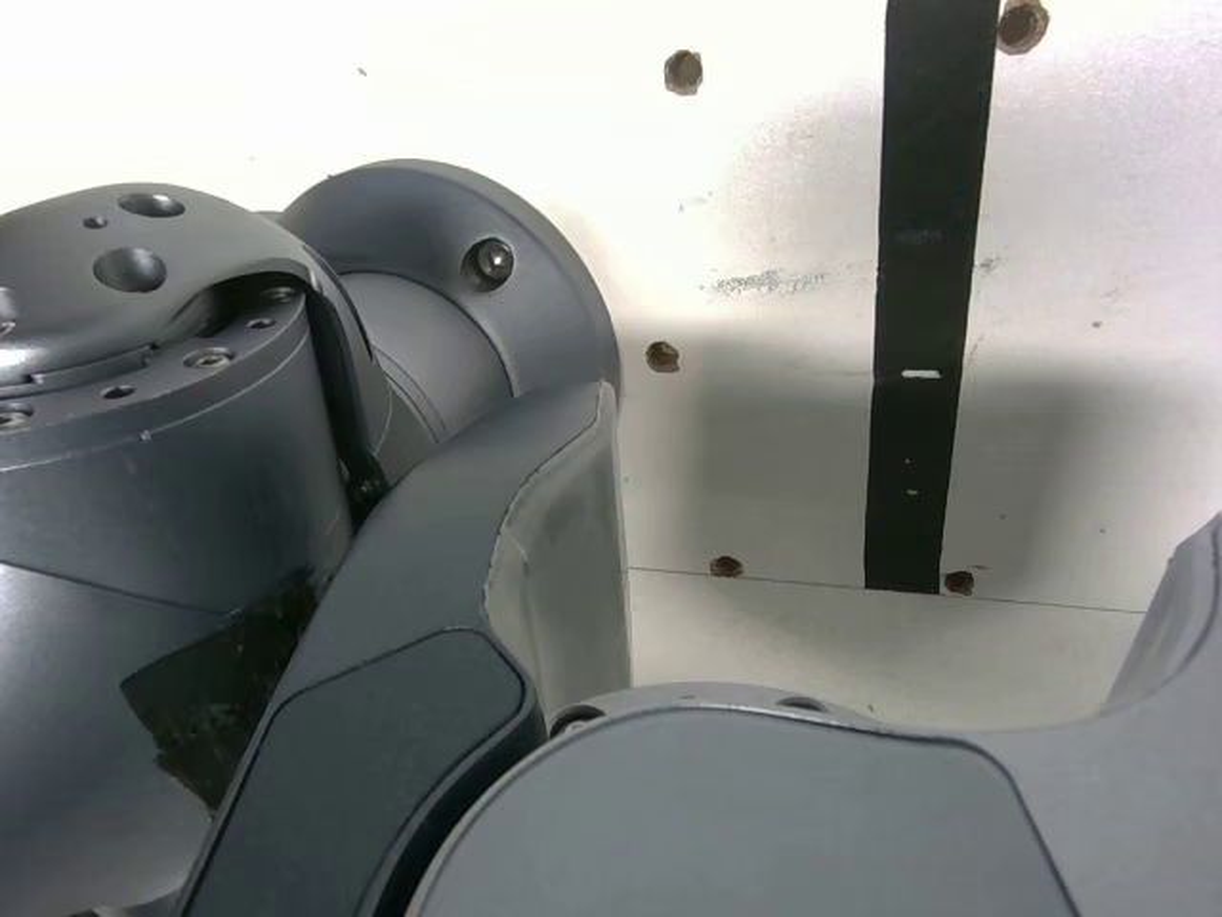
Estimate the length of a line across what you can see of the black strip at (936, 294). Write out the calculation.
Actual size ≈ 2.0 cm
Opposite edges: (877, 293), (969, 296)
Apparent size = √((969 − 877)² + (296 − 293)²) = 92 px
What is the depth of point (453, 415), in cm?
16.1
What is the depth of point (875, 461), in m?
0.192
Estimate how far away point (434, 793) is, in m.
0.061
